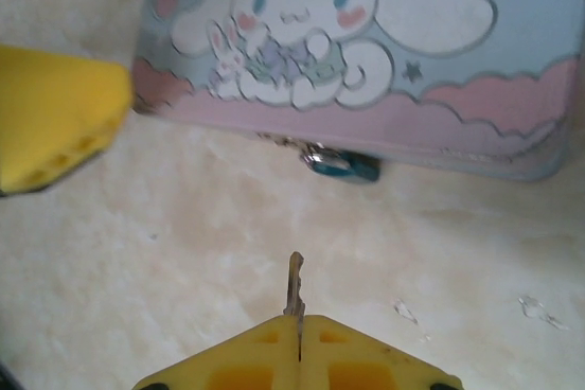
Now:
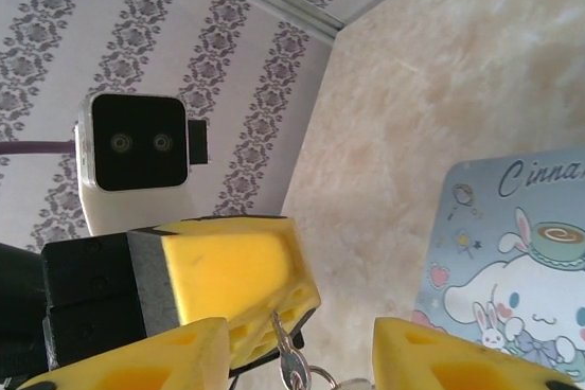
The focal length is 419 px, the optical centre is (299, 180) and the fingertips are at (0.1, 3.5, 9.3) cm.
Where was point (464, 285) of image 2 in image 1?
[197, 6]
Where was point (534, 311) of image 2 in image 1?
[283, 8]
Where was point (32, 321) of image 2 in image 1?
out of view
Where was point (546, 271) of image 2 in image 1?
out of view
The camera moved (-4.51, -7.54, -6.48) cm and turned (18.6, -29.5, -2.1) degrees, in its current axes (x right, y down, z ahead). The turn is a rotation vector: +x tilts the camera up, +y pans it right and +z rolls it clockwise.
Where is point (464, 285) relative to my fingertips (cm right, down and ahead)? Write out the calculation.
Same point in image 1: (197, 6)
Lens distortion: small
With the camera's turn undone = (197, 6) rotated by (-18.6, 29.5, 2.1) degrees = (423, 153)
Disparity in y = 153 - 285 = -132 px
Pixels from centre = 153 - 180 = -27 px
Depth = (focal length × move down - pixels from centre × move ahead) / disparity = (419 × (-7.54) - (-27) × (-6.48)) / (-132) = (-3159.26 - 174.96) / (-132) = -3334.22 / (-132) = 25.3 cm
Right of the camera = (x - centre x) × depth / focal length = (464 - 299) × 25.3 / 419 = 10.0 cm
Down from the camera = (y - centre y) × depth / focal length = (285 - 180) × 25.3 / 419 = 6.3 cm
From the fingertips = (right, down, depth) - fingertips = (10.0, 6.3, 25.3) - (0.1, 3.5, 9.3) = (9.9, 2.8, 16.0) cm
Would the fingertips close on that exact spot? no
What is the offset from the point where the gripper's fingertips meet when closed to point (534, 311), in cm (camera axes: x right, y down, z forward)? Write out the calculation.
Same point in image 1: (283, 8)
Lens distortion: small
With the camera's turn undone = (283, 8) rotated by (-18.6, 29.5, 2.1) degrees = (514, 148)
Disparity in y = 148 - 311 = -163 px
Pixels from centre = 148 - 180 = -32 px
Depth = (focal length × move down - pixels from centre × move ahead) / disparity = (419 × (-7.54) - (-32) × (-6.48)) / (-163) = (-3159.26 - 207.36) / (-163) = -3366.62 / (-163) = 20.7 cm
Right of the camera ≈ 11.8 cm
Down from the camera ≈ 6.5 cm
From the fingertips = (right, down, depth) - fingertips = (11.8, 6.5, 20.7) - (0.1, 3.5, 9.3) = (11.7, 3.0, 11.4) cm
Would the fingertips close on that exact spot? no
